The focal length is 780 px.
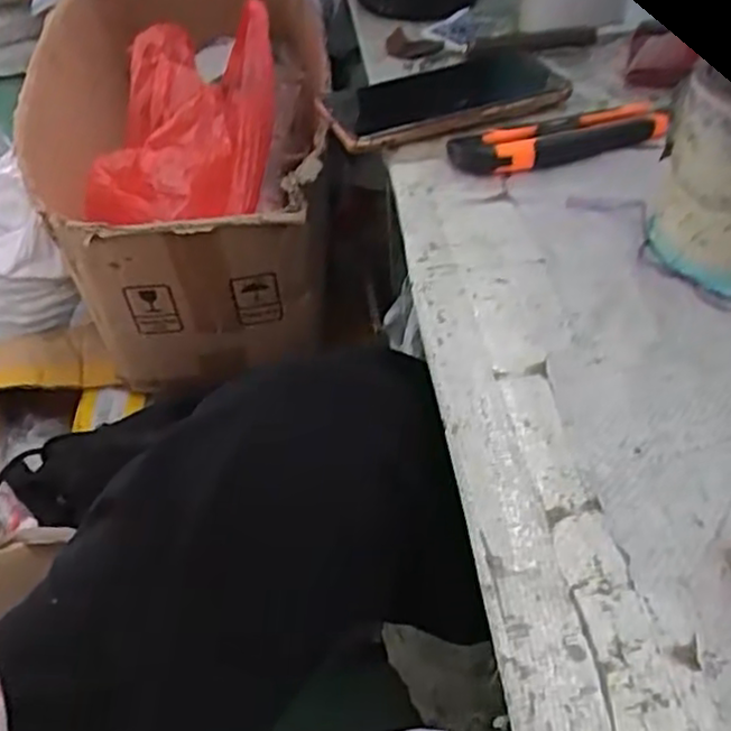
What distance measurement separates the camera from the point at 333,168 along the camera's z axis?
31.11 inches

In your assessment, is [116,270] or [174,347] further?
[174,347]

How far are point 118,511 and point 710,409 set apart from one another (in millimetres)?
271

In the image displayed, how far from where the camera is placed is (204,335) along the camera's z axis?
723mm

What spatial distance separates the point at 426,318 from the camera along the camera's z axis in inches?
15.25

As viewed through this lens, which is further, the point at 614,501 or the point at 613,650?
the point at 614,501

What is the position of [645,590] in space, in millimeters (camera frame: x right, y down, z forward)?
(101, 81, 279)

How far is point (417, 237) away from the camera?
1.414 feet

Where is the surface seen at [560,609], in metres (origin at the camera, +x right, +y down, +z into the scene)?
(0.069, 0.087, 0.275)

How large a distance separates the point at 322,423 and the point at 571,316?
0.447ft

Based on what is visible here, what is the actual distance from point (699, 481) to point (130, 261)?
48.4 cm

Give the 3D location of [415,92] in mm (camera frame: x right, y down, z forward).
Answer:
(36, -198, 563)

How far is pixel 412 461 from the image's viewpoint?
359 mm

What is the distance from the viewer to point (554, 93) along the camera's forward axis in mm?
519

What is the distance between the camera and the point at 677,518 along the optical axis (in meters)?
0.304

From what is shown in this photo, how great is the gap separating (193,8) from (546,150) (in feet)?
2.074

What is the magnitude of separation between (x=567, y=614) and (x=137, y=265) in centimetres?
48.9

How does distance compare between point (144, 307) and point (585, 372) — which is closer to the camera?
point (585, 372)

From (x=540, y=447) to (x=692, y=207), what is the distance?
0.489 ft

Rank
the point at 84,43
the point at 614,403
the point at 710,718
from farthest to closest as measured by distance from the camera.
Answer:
the point at 84,43 → the point at 614,403 → the point at 710,718

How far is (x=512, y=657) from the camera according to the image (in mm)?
266

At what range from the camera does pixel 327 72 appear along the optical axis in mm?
811

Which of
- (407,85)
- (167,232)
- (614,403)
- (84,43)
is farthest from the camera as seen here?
(84,43)
